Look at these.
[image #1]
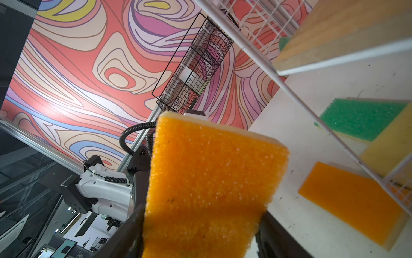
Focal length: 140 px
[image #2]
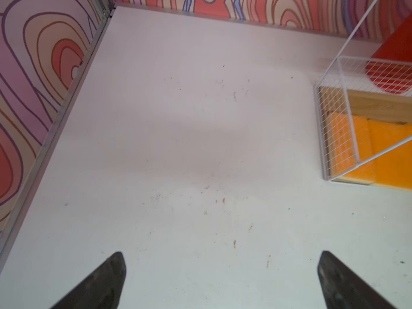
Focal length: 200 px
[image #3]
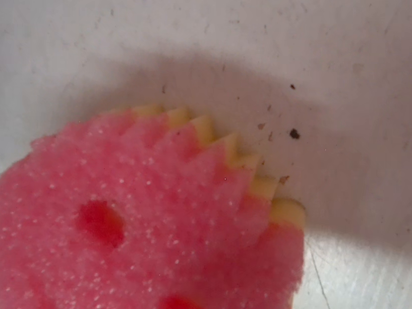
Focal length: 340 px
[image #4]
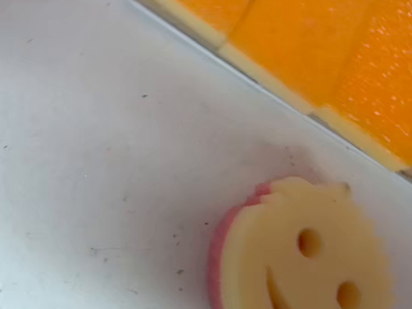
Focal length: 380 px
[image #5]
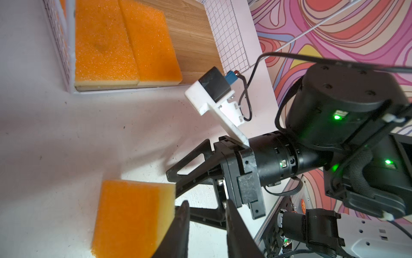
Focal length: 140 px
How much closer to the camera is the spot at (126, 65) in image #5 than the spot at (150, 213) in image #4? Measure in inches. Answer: 2 in
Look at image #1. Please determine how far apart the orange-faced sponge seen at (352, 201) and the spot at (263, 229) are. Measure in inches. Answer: roughly 9 in
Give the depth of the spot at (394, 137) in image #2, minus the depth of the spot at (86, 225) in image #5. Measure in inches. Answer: 7 in
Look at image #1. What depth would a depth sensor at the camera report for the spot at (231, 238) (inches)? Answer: roughly 3 in
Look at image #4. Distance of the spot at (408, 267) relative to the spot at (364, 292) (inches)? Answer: roughly 3 in
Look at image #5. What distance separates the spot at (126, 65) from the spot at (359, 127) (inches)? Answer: roughly 10 in
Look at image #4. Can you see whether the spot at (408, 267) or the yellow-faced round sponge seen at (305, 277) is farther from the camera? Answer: the spot at (408, 267)
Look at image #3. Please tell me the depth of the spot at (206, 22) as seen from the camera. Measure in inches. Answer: roughly 5 in
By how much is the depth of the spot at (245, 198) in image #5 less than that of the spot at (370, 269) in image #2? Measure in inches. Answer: 6 in
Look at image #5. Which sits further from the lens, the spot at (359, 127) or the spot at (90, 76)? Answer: the spot at (90, 76)
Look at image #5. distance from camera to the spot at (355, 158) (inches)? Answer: roughly 6 in
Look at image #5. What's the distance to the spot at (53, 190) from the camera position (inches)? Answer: roughly 6 in
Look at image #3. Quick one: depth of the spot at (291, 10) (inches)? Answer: roughly 4 in
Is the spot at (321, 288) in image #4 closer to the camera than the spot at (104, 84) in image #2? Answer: yes
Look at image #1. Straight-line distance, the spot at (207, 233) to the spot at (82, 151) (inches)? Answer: roughly 33 in
